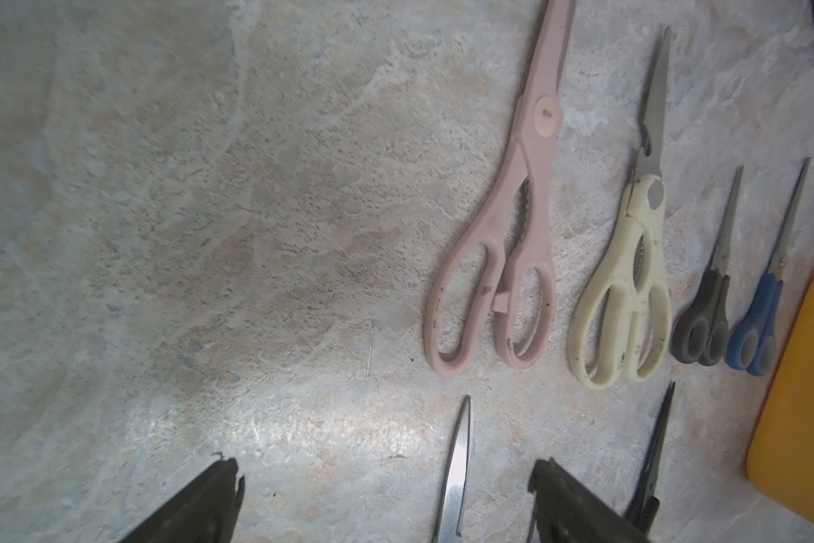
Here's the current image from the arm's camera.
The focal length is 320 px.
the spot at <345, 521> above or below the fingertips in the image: below
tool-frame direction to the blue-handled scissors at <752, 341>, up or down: down
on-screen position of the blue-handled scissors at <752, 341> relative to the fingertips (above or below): above
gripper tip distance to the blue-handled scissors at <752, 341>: 13.3 in
